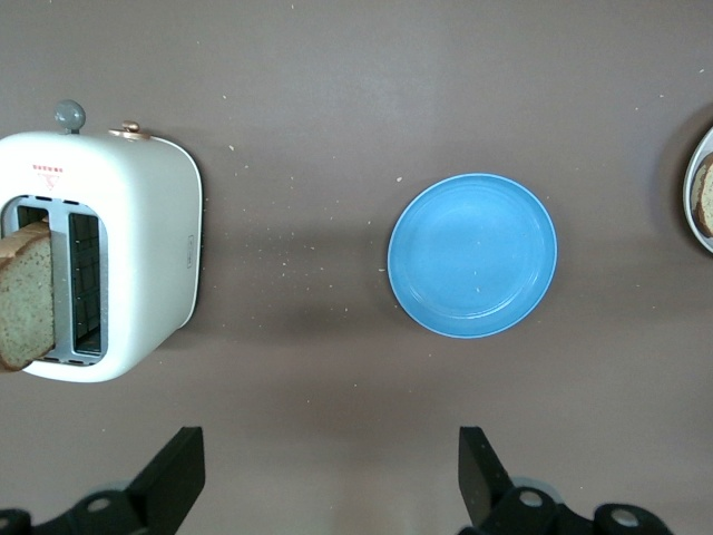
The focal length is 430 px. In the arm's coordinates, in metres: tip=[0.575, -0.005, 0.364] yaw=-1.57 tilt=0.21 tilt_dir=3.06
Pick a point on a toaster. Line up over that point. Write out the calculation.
Toaster: pixel (117, 194)
Going straight down, the gripper lands at: (356, 234)
Error right in the picture ≈ -0.190 m
Error up in the picture ≈ 0.070 m
Picture right, in the arm's axes = (cos(yaw), sin(yaw)) = (cos(-1.57), sin(-1.57)) = (0.001, -1.000)
Picture up, in the arm's axes = (-sin(yaw), cos(yaw)) = (1.000, 0.001)
Move = error right * picture right + error up * picture up = -0.190 * (0.001, -1.000) + 0.070 * (1.000, 0.001) = (0.070, 0.190) m
Target = tip + move = (0.575, -0.005) + (0.070, 0.190) = (0.645, 0.185) m
Length of the move = sqrt(0.070^2 + 0.190^2) = 0.202 m
Lined up before the move (within 0.02 m)? 0.202 >= 0.02, so no
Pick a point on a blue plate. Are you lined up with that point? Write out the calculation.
Blue plate: pixel (474, 242)
Going straight down, the gripper lands at: (356, 234)
Error right in the picture ≈ 0.141 m
Error up in the picture ≈ -0.012 m
Picture right, in the arm's axes = (cos(yaw), sin(yaw)) = (cos(-1.57), sin(-1.57)) = (0.001, -1.000)
Picture up, in the arm's axes = (-sin(yaw), cos(yaw)) = (1.000, 0.001)
Move = error right * picture right + error up * picture up = 0.141 * (0.001, -1.000) + (-0.012) * (1.000, 0.001) = (-0.012, -0.141) m
Target = tip + move = (0.575, -0.005) + (-0.012, -0.141) = (0.563, -0.146) m
Length of the move = sqrt((-0.012)^2 + (-0.141)^2) = 0.142 m
Lined up (within 0.02 m)? 0.142 >= 0.02, so no
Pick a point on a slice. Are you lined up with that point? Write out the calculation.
Slice: pixel (26, 253)
Going straight down, the gripper lands at: (356, 234)
Error right in the picture ≈ -0.253 m
Error up in the picture ≈ 0.029 m (measured parallel to the ground, though from here the point appears below the landing spot)
Picture right, in the arm's axes = (cos(yaw), sin(yaw)) = (cos(-1.57), sin(-1.57)) = (0.001, -1.000)
Picture up, in the arm's axes = (-sin(yaw), cos(yaw)) = (1.000, 0.001)
Move = error right * picture right + error up * picture up = -0.253 * (0.001, -1.000) + 0.029 * (1.000, 0.001) = (0.029, 0.253) m
Target = tip + move = (0.575, -0.005) + (0.029, 0.253) = (0.604, 0.248) m
Length of the move = sqrt(0.029^2 + 0.253^2) = 0.255 m
Lined up (within 0.02 m)? 0.255 >= 0.02, so no
